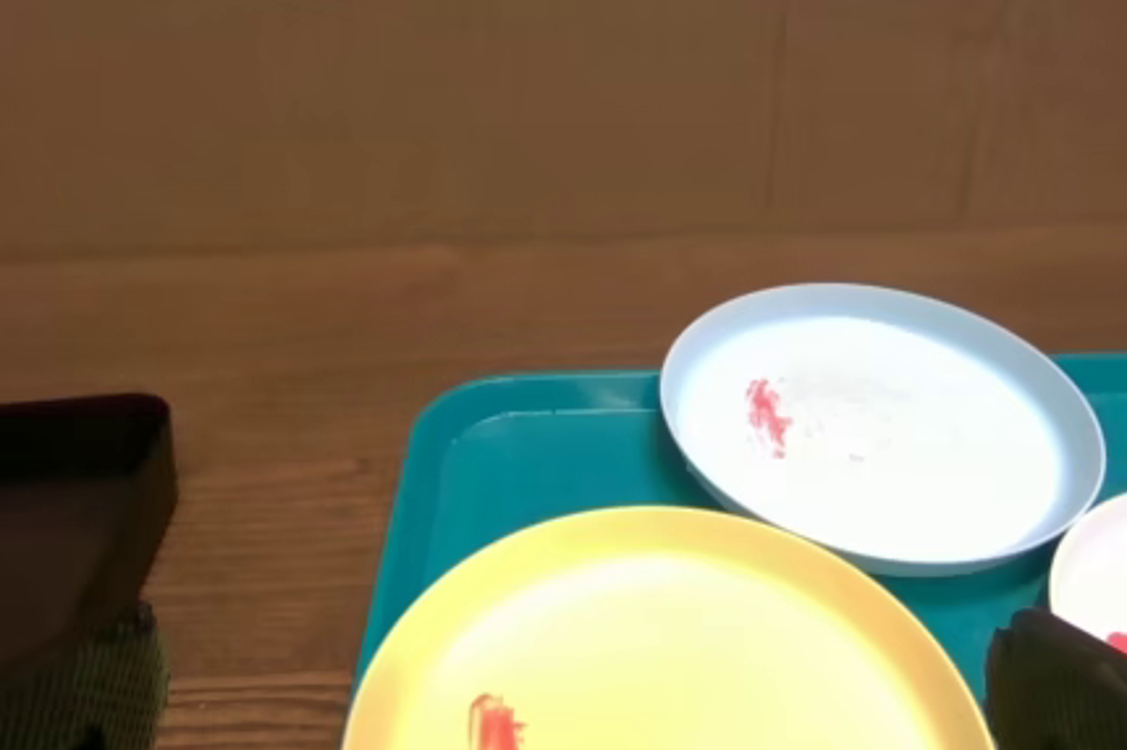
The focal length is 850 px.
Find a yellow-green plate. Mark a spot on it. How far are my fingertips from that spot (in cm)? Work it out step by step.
Where the fingertips would meet: pixel (569, 647), depth ≈ 9.5 cm
Yellow-green plate: pixel (656, 662), depth ≈ 29.0 cm
Forward = object depth - fingertip depth = 29.0 - 9.5 = 19.5 cm
Right of the fingertips ≈ 2.8 cm
Down from the fingertips ≈ 7.4 cm
Distance = sqrt(forward^2 + right^2 + down^2) = sqrt(19.5^2 + 2.8^2 + 7.4^2) = 21.0 cm
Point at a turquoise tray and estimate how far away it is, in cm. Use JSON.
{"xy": [538, 447], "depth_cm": 39.7}
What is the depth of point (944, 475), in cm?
36.8
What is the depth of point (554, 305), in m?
0.53
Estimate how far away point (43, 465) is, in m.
0.38
